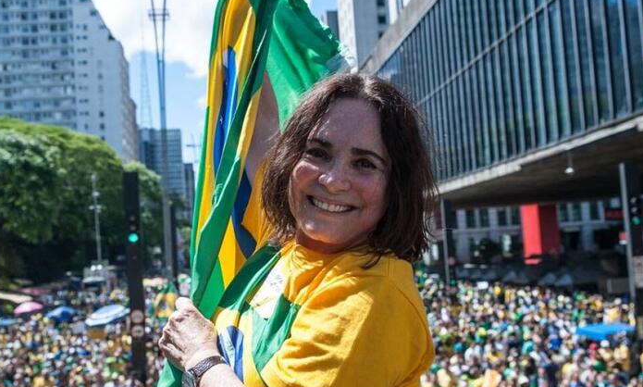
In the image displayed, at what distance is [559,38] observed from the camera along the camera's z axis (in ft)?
71.8

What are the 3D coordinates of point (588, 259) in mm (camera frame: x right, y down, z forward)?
(13703, 3391, 36196)

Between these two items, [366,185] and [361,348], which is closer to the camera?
[361,348]

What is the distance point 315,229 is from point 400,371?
367 millimetres

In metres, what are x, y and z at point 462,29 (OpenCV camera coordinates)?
(6.00, -7.02, 29.90)

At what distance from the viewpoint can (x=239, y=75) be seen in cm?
210

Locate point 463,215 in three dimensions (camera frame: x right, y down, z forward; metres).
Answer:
(11.63, 1.79, 57.69)

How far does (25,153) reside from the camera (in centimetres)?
3293

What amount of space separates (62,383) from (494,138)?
19364mm

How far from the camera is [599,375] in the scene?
10975mm

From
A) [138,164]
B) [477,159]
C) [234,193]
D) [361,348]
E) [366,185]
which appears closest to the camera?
[361,348]

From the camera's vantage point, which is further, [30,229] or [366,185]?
[30,229]

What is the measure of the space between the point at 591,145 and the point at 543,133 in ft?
11.6

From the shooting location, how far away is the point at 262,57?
205 centimetres

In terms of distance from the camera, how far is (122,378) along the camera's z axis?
46.2 ft

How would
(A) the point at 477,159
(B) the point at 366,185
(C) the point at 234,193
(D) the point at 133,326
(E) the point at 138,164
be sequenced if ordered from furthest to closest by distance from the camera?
(E) the point at 138,164
(A) the point at 477,159
(D) the point at 133,326
(C) the point at 234,193
(B) the point at 366,185

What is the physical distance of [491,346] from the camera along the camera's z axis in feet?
44.0

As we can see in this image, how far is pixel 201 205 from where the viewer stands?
2.10 metres

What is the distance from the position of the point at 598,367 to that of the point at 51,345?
559 inches

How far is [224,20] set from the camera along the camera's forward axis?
7.35 feet

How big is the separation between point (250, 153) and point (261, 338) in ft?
2.38

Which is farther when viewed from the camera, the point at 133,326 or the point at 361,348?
the point at 133,326

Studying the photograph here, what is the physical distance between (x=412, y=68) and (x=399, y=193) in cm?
3641
